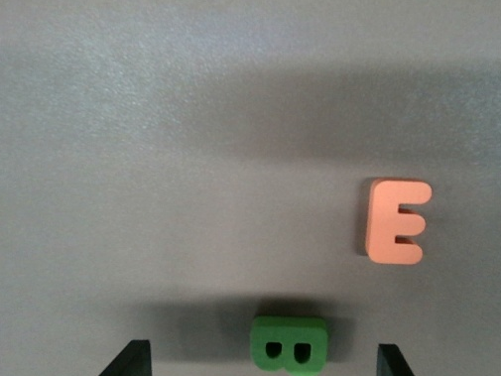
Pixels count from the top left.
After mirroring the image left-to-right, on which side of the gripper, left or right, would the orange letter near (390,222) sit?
Left.
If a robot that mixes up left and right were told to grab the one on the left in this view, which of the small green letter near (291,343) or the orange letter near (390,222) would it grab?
The orange letter.
